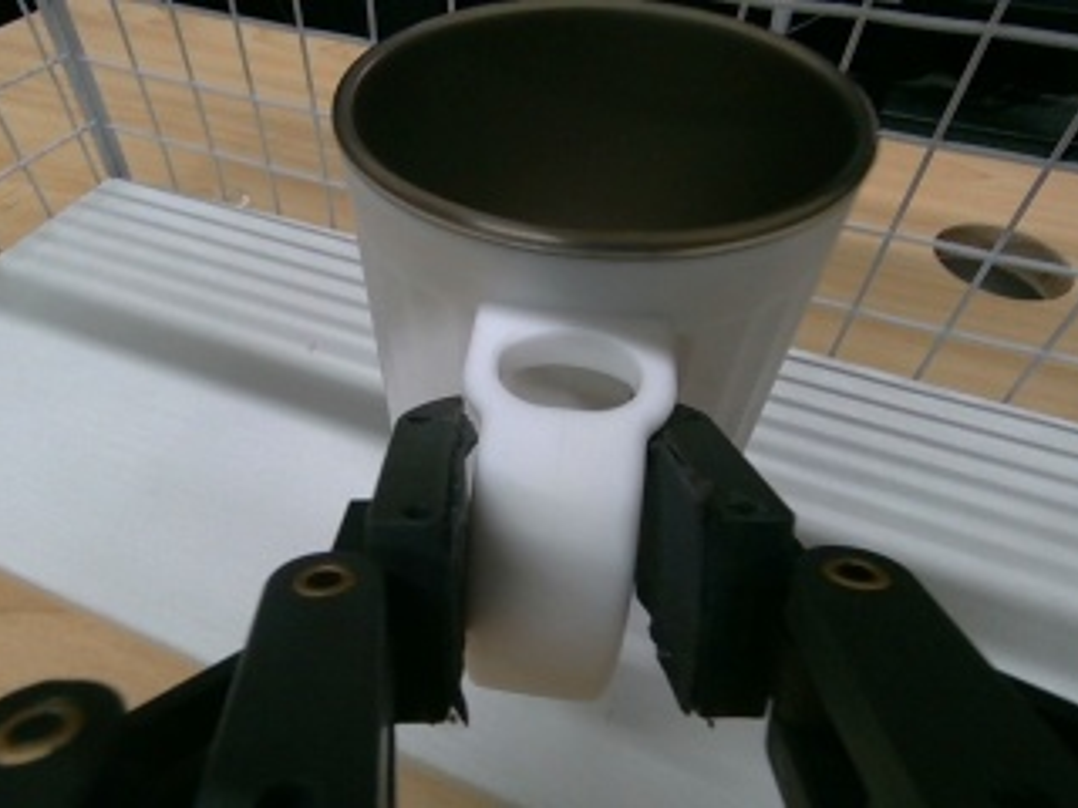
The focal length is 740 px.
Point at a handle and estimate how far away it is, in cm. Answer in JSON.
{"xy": [554, 530], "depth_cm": 7.9}
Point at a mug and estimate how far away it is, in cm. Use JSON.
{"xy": [611, 153], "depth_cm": 16.3}
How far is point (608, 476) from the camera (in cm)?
7.9
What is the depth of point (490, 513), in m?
0.079
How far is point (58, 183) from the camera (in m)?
0.321
